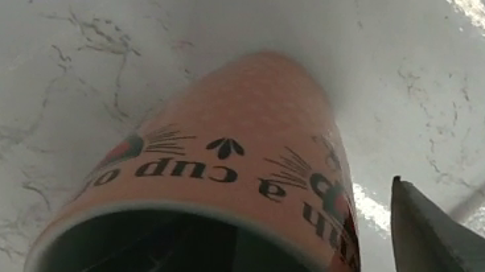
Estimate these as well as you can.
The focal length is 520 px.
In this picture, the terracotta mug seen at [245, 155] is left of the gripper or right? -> Left
